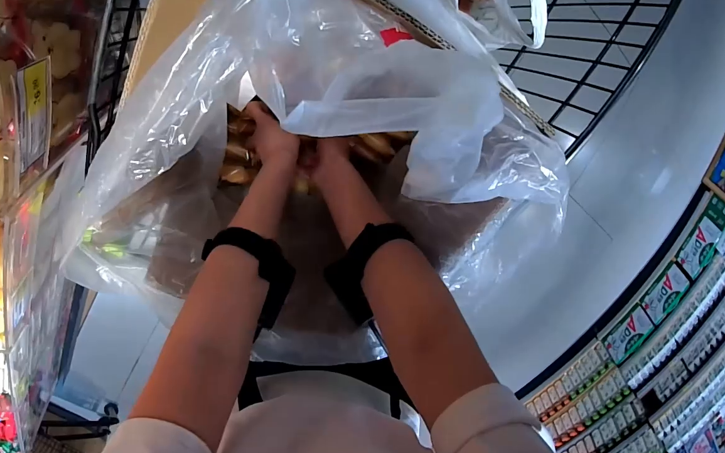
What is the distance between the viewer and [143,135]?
0.206m

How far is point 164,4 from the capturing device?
19.8cm

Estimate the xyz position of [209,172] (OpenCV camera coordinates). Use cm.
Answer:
(-18.4, -6.5, 43.7)

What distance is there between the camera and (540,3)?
248 mm

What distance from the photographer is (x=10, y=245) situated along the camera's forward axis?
0.694ft

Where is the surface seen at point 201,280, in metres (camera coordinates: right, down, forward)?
(-0.117, 0.042, 0.268)

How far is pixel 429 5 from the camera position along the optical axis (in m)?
0.437

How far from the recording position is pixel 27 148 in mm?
187

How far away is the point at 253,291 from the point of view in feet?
0.957

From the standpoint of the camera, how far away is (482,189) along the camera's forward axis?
0.892ft

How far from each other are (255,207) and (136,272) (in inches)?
5.56

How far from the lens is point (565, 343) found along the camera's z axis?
2.520 meters

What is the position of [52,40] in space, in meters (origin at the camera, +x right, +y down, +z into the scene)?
(-0.220, -0.136, 0.189)
